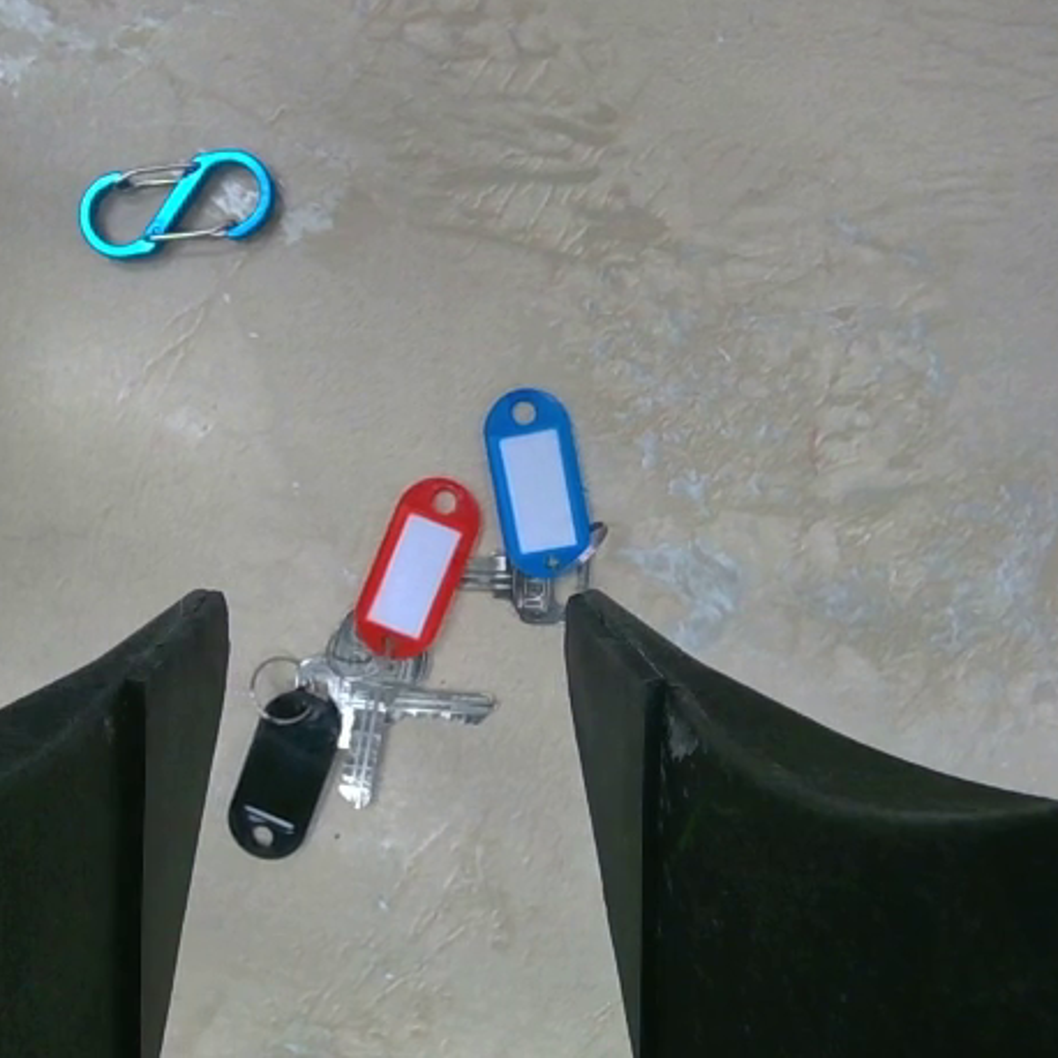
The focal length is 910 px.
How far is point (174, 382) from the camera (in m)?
0.242
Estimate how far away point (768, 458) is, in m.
0.230
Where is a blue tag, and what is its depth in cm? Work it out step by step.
Location: (527, 428)
Opposite edges: (520, 391), (555, 575)
Size in pixels = √((555 - 520)² + (575 - 391)²) = 187 px
True size ≈ 4.8 cm
Depth = focal length · true size / size in pixels = 910 · 4.8 / 187 = 23.4 cm
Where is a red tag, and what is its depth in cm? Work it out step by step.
Location: (428, 539)
Opposite edges: (382, 655), (454, 480)
Size in pixels = √((454 - 382)² + (655 - 480)²) = 189 px
True size ≈ 4.9 cm
Depth = focal length · true size / size in pixels = 910 · 4.9 / 189 = 23.6 cm
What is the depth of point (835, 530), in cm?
22.9
